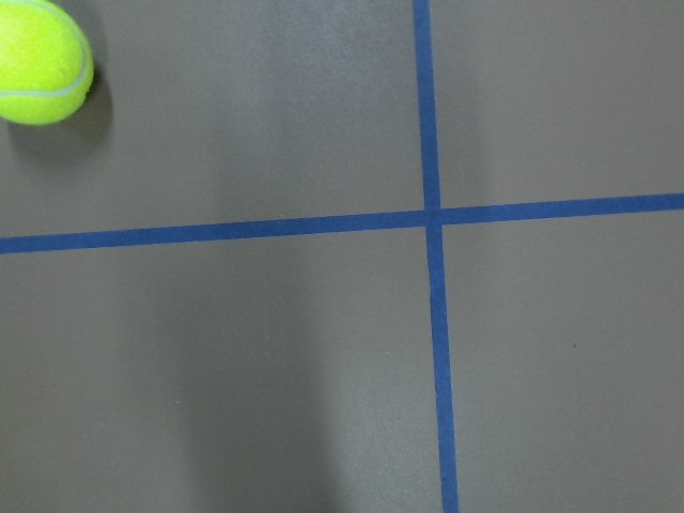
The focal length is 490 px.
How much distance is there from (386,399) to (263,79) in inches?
8.39

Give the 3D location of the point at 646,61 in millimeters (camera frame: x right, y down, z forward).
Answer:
(186, -118, 300)

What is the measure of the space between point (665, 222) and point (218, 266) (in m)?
0.28

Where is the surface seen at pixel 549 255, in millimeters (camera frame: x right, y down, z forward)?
(128, 1, 304)

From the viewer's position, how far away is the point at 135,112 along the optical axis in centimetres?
30.7

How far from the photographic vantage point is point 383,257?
30.7cm

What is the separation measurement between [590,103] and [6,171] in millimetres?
366

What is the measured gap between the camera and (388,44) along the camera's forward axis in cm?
30.3

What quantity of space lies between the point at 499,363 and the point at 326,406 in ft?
0.36

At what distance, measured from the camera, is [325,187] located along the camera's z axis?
1.005ft

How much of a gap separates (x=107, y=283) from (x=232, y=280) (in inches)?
3.12

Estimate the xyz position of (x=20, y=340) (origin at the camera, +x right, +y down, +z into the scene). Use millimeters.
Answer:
(-204, 55, 312)

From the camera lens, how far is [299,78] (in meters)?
0.30

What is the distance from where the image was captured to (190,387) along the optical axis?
12.24 inches

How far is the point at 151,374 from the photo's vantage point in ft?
1.02

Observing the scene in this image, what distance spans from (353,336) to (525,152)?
0.510 ft

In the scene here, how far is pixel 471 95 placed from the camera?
0.30 metres

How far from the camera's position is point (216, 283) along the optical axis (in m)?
0.31
